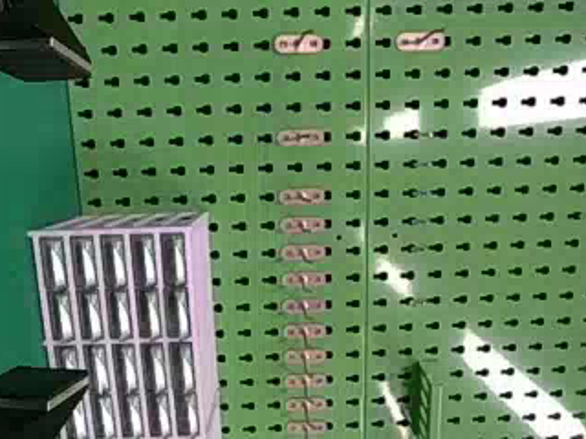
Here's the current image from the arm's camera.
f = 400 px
> Say how much deeper the surface at (473,342) sits than the surface at (202,319).
~145 millimeters
> How far away from the viewer does the surface at (431,399) sit?
~692 millimeters
> Let me know the depth of the surface at (227,139).
~666 millimeters
> Please determine how far apart the surface at (431,399) and the surface at (381,86) are.
~544 millimeters
